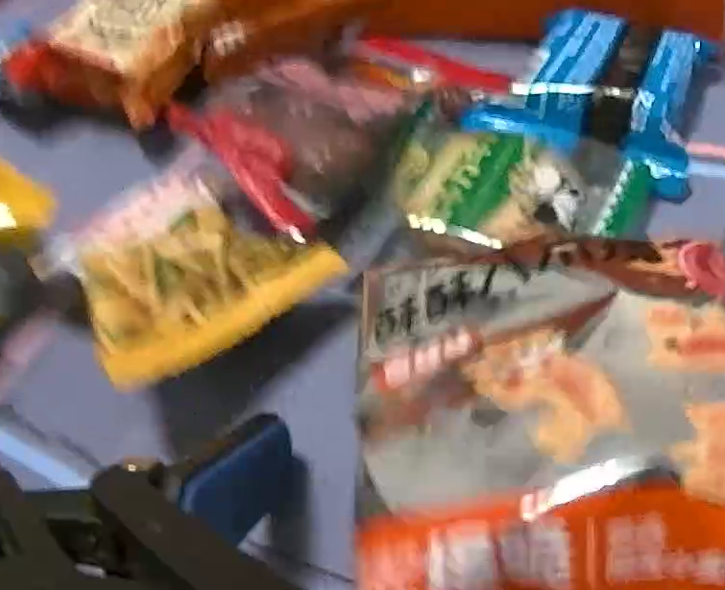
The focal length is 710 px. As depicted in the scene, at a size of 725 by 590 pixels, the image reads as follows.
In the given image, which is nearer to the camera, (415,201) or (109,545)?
(109,545)

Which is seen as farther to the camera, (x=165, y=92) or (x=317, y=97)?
(x=165, y=92)

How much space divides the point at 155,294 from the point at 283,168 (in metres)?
0.055

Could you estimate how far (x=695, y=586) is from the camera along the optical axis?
0.092 metres

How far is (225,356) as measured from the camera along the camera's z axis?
192mm

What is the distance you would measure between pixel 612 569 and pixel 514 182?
0.118 metres

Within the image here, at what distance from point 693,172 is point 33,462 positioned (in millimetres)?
217

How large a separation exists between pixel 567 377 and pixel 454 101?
0.135 m

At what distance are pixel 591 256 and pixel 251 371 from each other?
97mm

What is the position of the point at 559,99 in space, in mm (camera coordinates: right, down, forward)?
(60, -61, 210)

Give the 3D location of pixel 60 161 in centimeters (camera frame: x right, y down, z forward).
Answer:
(-13.4, -5.4, 28.8)

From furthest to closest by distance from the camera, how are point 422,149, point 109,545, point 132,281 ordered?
point 422,149
point 132,281
point 109,545

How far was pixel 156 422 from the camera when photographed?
0.181 m

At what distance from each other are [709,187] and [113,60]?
9.13 inches

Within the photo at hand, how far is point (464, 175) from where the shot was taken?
194mm

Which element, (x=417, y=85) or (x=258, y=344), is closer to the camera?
(x=258, y=344)

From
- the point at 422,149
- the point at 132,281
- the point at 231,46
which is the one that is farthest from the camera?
the point at 231,46

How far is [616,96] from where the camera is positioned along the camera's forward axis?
0.204 meters

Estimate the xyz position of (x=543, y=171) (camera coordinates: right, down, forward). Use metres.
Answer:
(0.049, -0.034, 0.190)

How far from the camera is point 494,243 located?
17.5 cm

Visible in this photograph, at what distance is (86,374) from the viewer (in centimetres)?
19.8

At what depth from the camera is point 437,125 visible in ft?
0.709

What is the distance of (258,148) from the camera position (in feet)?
0.687
